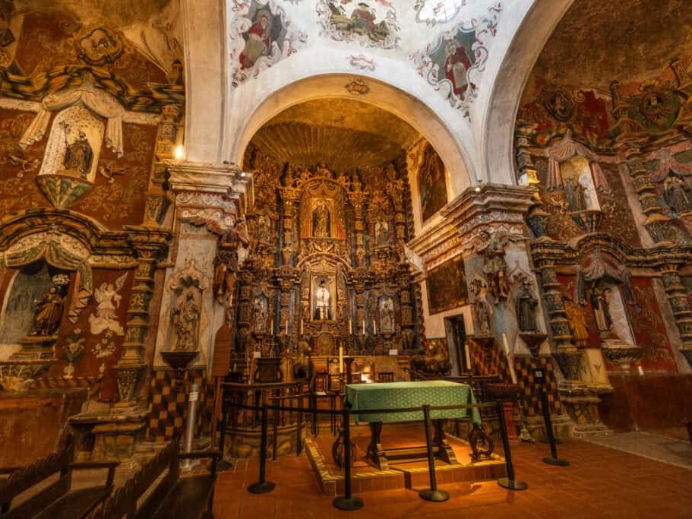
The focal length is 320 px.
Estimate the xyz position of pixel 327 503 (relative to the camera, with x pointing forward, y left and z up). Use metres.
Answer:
(3.39, 0.20, -2.55)

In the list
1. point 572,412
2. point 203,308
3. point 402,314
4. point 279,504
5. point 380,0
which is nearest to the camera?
point 279,504

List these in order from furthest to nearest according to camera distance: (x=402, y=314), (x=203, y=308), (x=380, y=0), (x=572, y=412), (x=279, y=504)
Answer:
(x=402, y=314), (x=380, y=0), (x=572, y=412), (x=203, y=308), (x=279, y=504)

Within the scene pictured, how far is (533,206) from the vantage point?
7.90 meters

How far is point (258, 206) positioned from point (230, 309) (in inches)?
222

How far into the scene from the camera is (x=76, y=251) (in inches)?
226

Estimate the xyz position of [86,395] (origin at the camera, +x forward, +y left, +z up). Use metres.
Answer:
(5.00, 4.12, -2.15)

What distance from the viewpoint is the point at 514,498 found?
3.49 m

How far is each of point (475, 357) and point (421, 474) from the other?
407 cm

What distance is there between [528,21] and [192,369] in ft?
31.7

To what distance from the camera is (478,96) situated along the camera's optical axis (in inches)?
317

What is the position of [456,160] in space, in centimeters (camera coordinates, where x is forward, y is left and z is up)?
(829, -277, 249)

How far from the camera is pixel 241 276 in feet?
34.2

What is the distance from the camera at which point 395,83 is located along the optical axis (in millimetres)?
8253

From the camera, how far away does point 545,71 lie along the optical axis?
8.82 meters

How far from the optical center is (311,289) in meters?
11.8

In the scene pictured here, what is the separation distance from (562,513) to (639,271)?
7.56 m

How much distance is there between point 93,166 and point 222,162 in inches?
104

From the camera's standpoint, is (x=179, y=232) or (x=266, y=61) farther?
(x=266, y=61)

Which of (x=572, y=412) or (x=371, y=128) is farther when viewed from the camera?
(x=371, y=128)

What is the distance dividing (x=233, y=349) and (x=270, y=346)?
1458 mm

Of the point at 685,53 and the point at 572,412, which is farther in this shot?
the point at 685,53

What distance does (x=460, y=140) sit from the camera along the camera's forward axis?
8124mm
